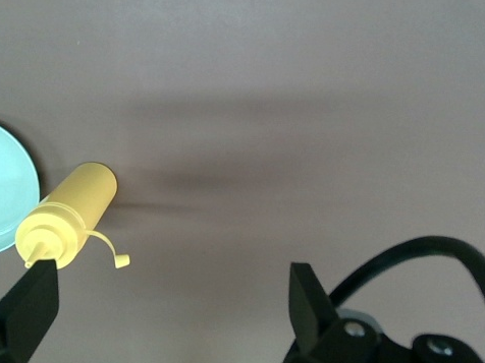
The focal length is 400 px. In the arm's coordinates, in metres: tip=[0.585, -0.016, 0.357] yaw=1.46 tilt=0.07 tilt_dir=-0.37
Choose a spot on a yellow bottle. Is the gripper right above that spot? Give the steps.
Yellow bottle: at (54, 232)
Going straight down, the gripper lands at: (196, 124)
Error right in the image ~ -0.130 m
Error up in the image ~ -0.072 m
Image right, in the arm's axes = (cos(yaw), sin(yaw)) = (cos(1.46), sin(1.46)) = (0.111, 0.994)
Image up, in the arm's axes = (-sin(yaw), cos(yaw)) = (-0.994, 0.111)
Move = error right * image right + error up * image up = -0.130 * (0.111, 0.994) + (-0.072) * (-0.994, 0.111) = (0.057, -0.137) m
Goal = tip + move = (0.585, -0.016) + (0.057, -0.137) = (0.642, -0.153) m
Length of the move = sqrt(0.057**2 + (-0.137)**2) = 0.148 m
Lined up (within 0.02 m)? 0.148 >= 0.02, so no
